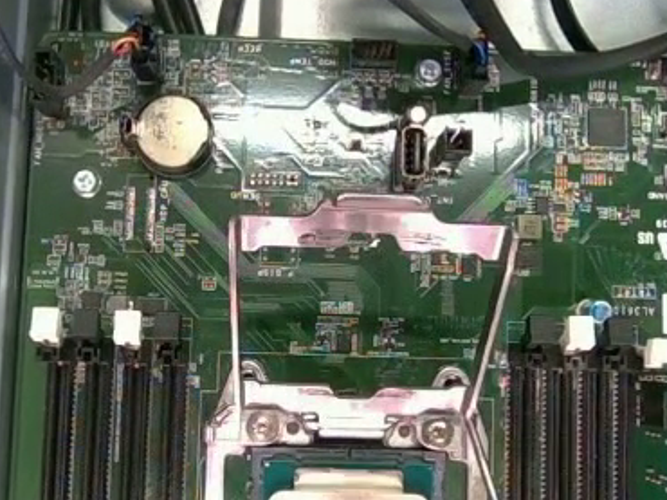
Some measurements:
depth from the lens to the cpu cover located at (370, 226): 0.150 m
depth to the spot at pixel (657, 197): 0.207 m
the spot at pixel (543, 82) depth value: 0.210 m
